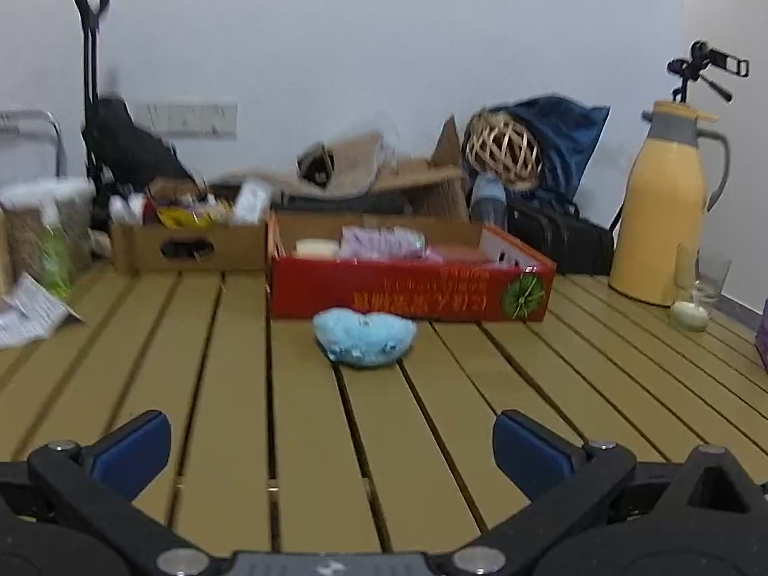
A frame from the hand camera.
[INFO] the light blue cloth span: 3.4 inches
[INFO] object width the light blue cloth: 1.9 inches
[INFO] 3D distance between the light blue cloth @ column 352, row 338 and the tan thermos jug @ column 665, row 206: 21.0 inches
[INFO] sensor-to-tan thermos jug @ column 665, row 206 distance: 24.5 inches
